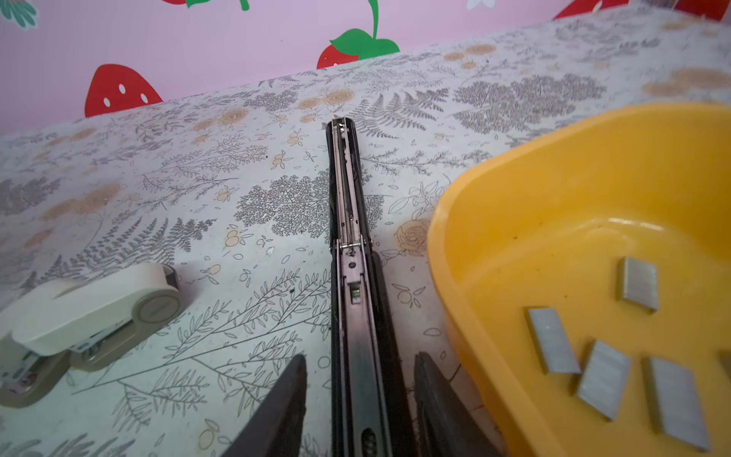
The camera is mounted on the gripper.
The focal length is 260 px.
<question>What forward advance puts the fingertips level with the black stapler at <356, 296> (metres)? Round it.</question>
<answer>0.04 m</answer>
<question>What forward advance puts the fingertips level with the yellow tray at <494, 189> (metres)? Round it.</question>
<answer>0.05 m</answer>
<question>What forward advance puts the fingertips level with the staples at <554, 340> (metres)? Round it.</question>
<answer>0.02 m</answer>
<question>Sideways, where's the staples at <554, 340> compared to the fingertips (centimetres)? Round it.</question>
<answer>right by 9 cm</answer>
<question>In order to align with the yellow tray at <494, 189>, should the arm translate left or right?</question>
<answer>right</answer>
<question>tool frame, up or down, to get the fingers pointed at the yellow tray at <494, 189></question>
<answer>up</answer>
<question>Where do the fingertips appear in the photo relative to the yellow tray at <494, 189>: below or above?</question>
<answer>below</answer>
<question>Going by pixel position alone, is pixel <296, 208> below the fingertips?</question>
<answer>no</answer>
